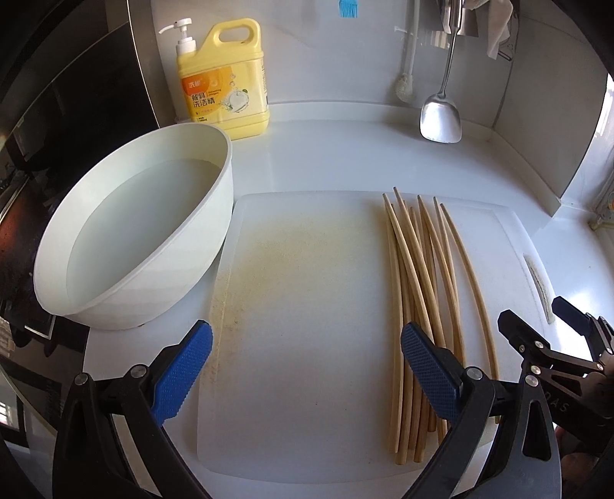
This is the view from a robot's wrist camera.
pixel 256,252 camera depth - 21 cm.
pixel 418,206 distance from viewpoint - 24 cm.
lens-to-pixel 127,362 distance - 15 cm.
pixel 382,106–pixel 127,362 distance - 55 cm.
